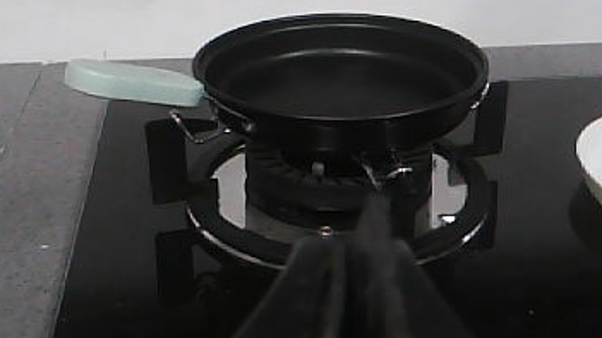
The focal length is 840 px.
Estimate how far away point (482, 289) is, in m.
0.422
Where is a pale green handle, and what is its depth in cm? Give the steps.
Location: (108, 79)
Opposite edges: (66, 74), (202, 91)
Size in pixels = sqrt((202 - 66)**2 + (91 - 74)**2) = 137 px
True size ~ 6.3 cm
Distance = focal length * true size / size in pixels = 840 * 6.3 / 137 = 38.6 cm
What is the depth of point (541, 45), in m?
0.797
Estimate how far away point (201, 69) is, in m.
0.467
